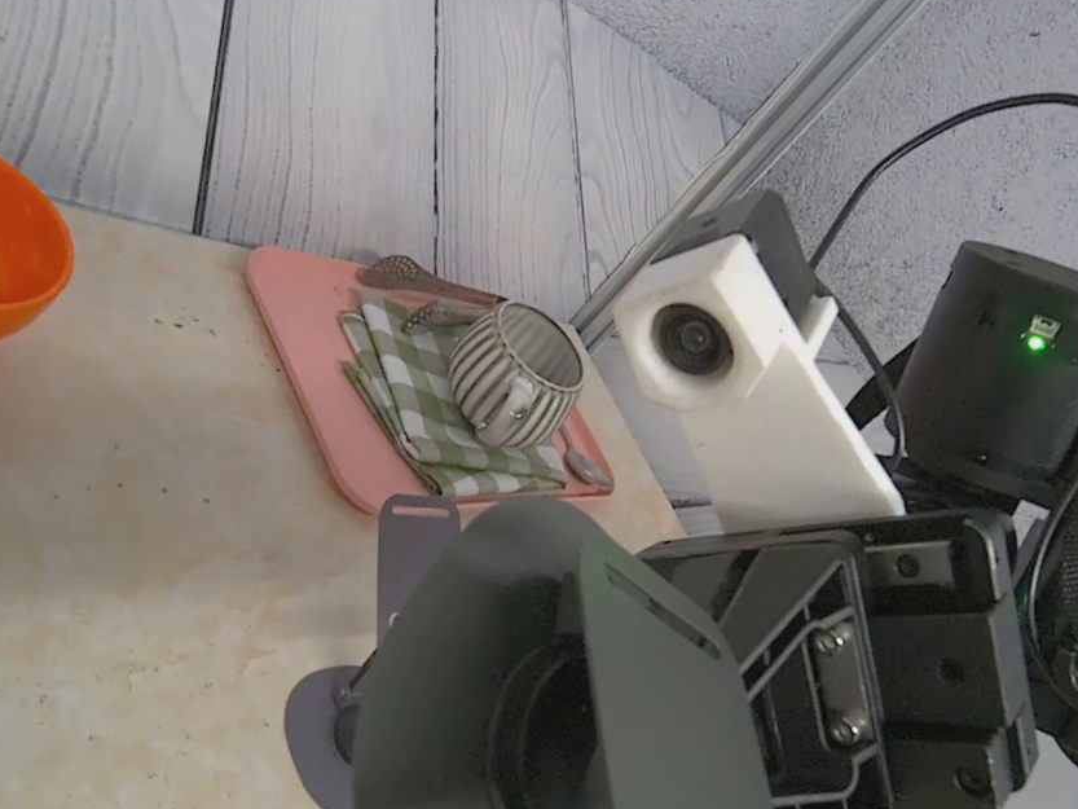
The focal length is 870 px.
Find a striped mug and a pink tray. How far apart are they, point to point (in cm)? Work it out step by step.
Striped mug: at (514, 365), depth ≈ 62.6 cm
Pink tray: at (307, 290), depth ≈ 63.8 cm
Gap in the image plane ≈ 16.2 cm
Depth gap = 63.8 - 62.6 = 1.2 cm
Total distance = sqrt(gap in the image plane^2 + depth gap^2) = sqrt(16.2^2 + 1.2^2) = 16.2 cm
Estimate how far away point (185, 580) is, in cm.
45.1
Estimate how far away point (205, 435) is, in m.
0.51
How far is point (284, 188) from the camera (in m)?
0.63
